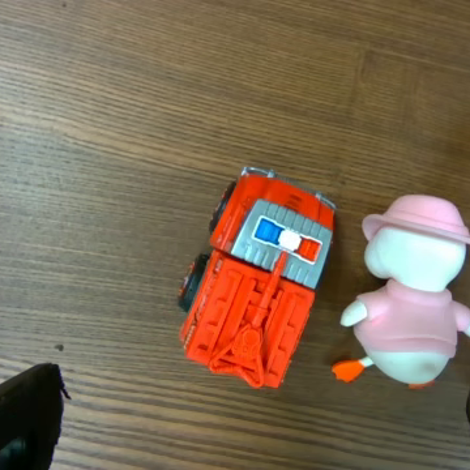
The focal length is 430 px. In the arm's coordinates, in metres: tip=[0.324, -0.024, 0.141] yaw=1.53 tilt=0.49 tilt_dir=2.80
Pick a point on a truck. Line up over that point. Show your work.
Truck: at (246, 298)
Where the gripper would land: (234, 316)
Gap right in the picture: about 0.005 m
Gap up in the picture: about 0.008 m
Picture right, in the arm's axes = (cos(yaw), sin(yaw)) = (cos(1.53), sin(1.53)) = (0.041, 0.999)
Picture up, in the arm's axes = (-sin(yaw), cos(yaw)) = (-0.999, 0.041)
Move = gap right * picture right + gap up * picture up = 0.005 * (0.041, 0.999) + 0.008 * (-0.999, 0.041) = (-0.008, 0.005) m
New position = tip + move = (0.324, -0.024) + (-0.008, 0.005) = (0.316, -0.019) m
Distance to move = sqrt((-0.008)^2 + 0.005^2) = 0.009 m
Lined up to begin with (within 0.02 m)? 0.009 < 0.02, so yes
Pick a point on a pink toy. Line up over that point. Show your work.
Pink toy: at (407, 319)
Where the gripper would land: (234, 316)
Gap right in the picture: about 0.092 m
Gap up in the picture: about -0.007 m
Picture right, in the arm's axes = (cos(yaw), sin(yaw)) = (cos(1.53), sin(1.53)) = (0.041, 0.999)
Picture up, in the arm's axes = (-sin(yaw), cos(yaw)) = (-0.999, 0.041)
Move = gap right * picture right + gap up * picture up = 0.092 * (0.041, 0.999) + (-0.007) * (-0.999, 0.041) = (0.011, 0.092) m
New position = tip + move = (0.324, -0.024) + (0.011, 0.092) = (0.335, 0.068) m
Distance to move = sqrt(0.011^2 + 0.092^2) = 0.093 m
Lined up to begin with (within 0.02 m)? 0.093 >= 0.02, so no
